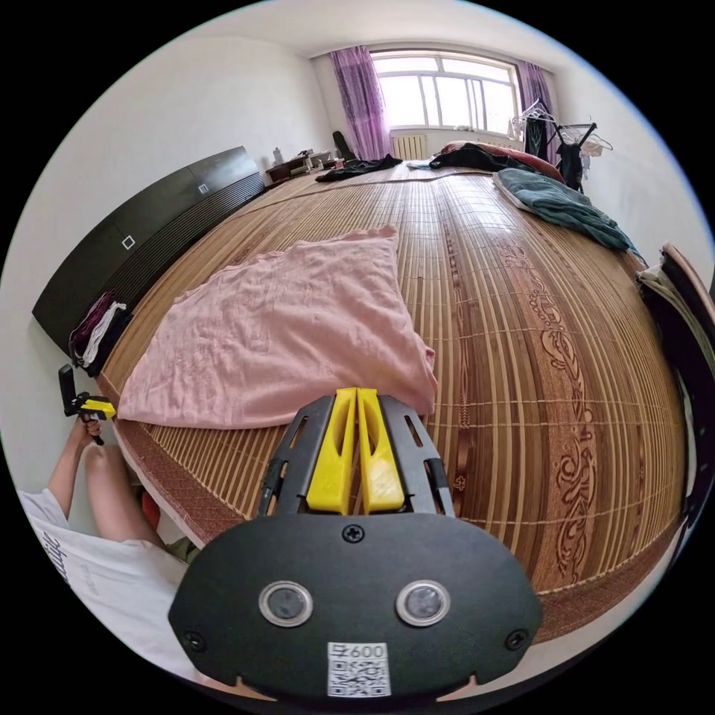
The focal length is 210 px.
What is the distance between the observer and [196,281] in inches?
20.28

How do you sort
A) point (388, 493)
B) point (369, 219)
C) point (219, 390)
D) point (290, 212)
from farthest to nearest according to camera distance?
1. point (290, 212)
2. point (369, 219)
3. point (219, 390)
4. point (388, 493)

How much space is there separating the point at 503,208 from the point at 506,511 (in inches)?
23.30

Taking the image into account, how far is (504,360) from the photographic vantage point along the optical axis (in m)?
0.176

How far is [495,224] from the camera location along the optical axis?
0.306 meters

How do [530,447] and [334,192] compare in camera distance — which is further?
[334,192]

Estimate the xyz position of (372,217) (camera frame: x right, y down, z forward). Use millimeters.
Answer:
(35, -378, 454)

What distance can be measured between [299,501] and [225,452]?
219 millimetres

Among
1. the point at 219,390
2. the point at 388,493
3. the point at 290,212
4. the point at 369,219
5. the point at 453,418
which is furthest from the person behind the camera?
the point at 290,212

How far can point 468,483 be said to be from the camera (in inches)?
5.52

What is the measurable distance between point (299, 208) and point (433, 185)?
0.503m

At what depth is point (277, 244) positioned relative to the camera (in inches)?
19.07

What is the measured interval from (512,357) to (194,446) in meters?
0.395

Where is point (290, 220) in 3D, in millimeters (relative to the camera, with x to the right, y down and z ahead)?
(-229, -499, 591)

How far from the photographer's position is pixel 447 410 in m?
0.181

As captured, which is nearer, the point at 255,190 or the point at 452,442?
the point at 452,442

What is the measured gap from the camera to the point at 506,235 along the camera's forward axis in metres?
0.279

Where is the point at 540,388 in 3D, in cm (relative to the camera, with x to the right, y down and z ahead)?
(16.2, 1.8, 14.5)

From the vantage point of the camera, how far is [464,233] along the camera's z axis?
0.318 meters

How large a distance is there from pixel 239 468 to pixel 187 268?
2.976 feet

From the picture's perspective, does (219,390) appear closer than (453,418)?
No

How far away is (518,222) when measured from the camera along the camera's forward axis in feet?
0.993

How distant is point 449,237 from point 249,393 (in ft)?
1.379
